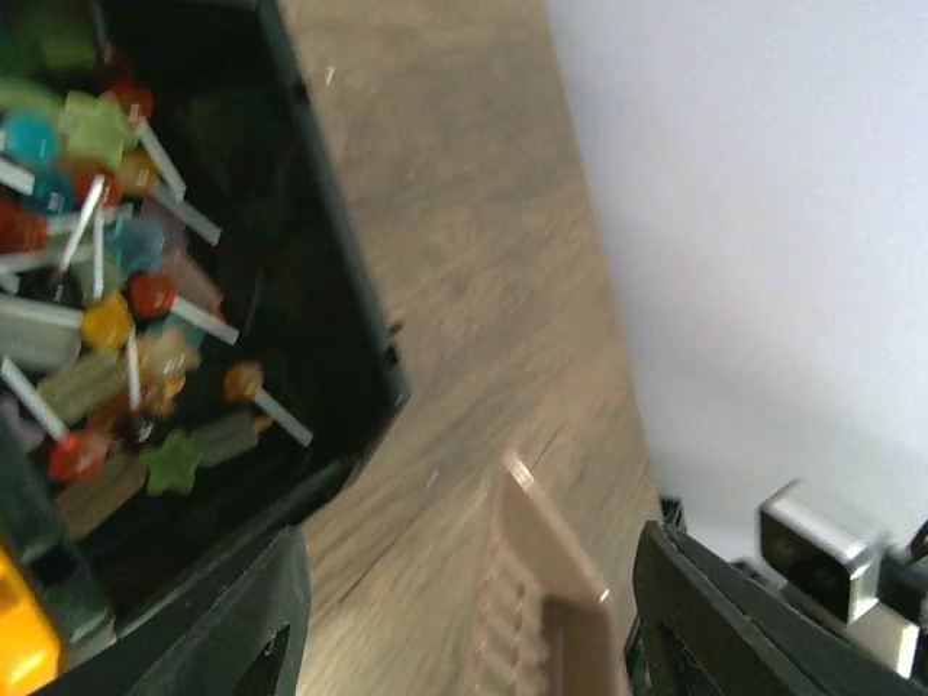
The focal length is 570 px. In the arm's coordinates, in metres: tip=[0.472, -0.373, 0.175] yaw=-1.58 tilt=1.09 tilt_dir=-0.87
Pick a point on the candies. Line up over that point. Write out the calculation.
Candies: at (109, 311)
Where the gripper would land: (91, 514)
Error right in the image ≈ -0.004 m
Error up in the image ≈ 0.065 m
Image right, in the arm's axes = (cos(yaw), sin(yaw)) = (cos(-1.58), sin(-1.58)) = (-0.009, -1.000)
Image up, in the arm's axes = (-sin(yaw), cos(yaw)) = (1.000, -0.009)
Move = error right · image right + error up · image up = -0.004 · (-0.009, -1.000) + 0.065 · (1.000, -0.009) = (0.065, 0.003) m
Target = tip + move = (0.472, -0.373) + (0.065, 0.003) = (0.537, -0.370) m
Length of the move = √(0.065² + 0.003²) = 0.065 m
Lined up before moving (within 0.02 m)? 0.065 ≥ 0.02, so no
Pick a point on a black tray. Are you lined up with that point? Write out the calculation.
Black tray: at (341, 311)
Where the gripper would land: (91, 514)
Error right in the image ≈ 0.050 m
Error up in the image ≈ 0.068 m
Image right, in the arm's axes = (cos(yaw), sin(yaw)) = (cos(-1.58), sin(-1.58)) = (-0.009, -1.000)
Image up, in the arm's axes = (-sin(yaw), cos(yaw)) = (1.000, -0.009)
Move = error right · image right + error up · image up = 0.050 · (-0.009, -1.000) + 0.068 · (1.000, -0.009) = (0.068, -0.051) m
Target = tip + move = (0.472, -0.373) + (0.068, -0.051) = (0.540, -0.424) m
Length of the move = √(0.068² + (-0.051)²) = 0.085 m
Lined up (within 0.02 m)? 0.085 ≥ 0.02, so no
